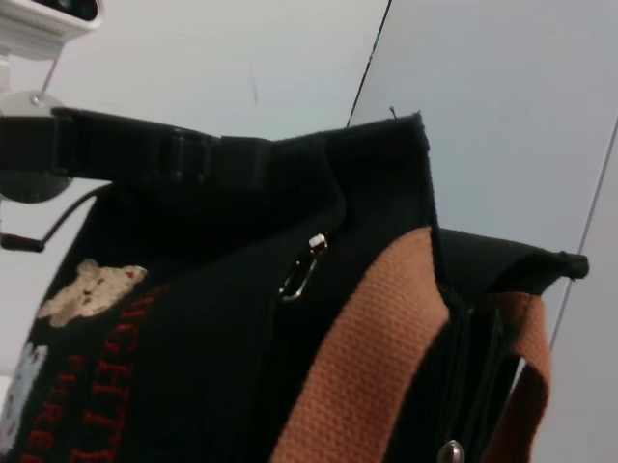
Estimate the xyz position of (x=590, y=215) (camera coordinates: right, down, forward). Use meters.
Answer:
(0.258, -0.016, 0.555)

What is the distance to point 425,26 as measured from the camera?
0.777 metres

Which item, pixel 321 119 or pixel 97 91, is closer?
pixel 97 91

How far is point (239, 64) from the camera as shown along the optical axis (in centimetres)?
71.1

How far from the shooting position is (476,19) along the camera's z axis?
720 millimetres

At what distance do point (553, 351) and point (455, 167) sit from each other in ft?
0.772

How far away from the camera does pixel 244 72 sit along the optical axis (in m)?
0.716

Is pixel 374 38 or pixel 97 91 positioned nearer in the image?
pixel 97 91

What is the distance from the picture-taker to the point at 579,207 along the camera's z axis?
1.846 feet

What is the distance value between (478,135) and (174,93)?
34.8cm

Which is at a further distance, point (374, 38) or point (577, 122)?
point (374, 38)

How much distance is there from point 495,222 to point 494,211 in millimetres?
12

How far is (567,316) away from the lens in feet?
1.767

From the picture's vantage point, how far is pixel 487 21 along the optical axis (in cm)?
70.9

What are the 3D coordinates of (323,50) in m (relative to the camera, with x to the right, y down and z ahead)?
(0.010, -0.242, 0.779)

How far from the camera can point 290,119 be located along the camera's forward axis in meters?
0.763

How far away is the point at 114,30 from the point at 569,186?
1.606 feet
